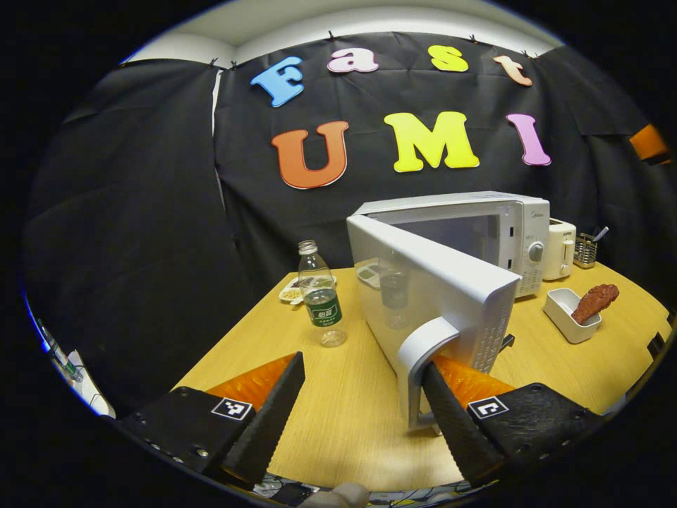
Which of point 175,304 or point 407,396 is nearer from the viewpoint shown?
point 407,396

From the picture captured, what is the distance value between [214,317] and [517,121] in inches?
60.39

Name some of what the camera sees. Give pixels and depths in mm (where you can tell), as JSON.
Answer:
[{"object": "wooden table", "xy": [338, 416], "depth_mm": 225}, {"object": "upright water bottle", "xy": [320, 296]}, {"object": "white toaster", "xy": [558, 248]}, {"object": "door handle", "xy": [424, 353], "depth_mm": 107}, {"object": "small dish", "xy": [292, 292], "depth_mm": 628}, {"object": "white microwave", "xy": [479, 226], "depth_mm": 438}]

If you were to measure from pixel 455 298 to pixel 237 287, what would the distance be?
877 millimetres

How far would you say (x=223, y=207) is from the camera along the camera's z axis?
792 millimetres

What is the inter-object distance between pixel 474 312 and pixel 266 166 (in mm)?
880

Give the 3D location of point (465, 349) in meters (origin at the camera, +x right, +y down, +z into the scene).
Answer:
(0.072, 0.063, 0.103)

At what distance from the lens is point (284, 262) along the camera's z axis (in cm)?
89.3

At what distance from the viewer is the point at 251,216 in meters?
0.84

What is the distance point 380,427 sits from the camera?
197mm

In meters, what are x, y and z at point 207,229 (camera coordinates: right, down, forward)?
(-0.494, -0.104, 0.741)

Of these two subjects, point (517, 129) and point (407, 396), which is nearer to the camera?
point (407, 396)

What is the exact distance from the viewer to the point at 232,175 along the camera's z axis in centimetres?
79.4

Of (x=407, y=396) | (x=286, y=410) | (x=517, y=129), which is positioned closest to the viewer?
(x=286, y=410)

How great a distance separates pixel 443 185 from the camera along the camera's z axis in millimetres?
729

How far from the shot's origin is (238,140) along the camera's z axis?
2.487 feet

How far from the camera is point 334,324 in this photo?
1.224 feet

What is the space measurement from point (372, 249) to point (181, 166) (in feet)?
2.65
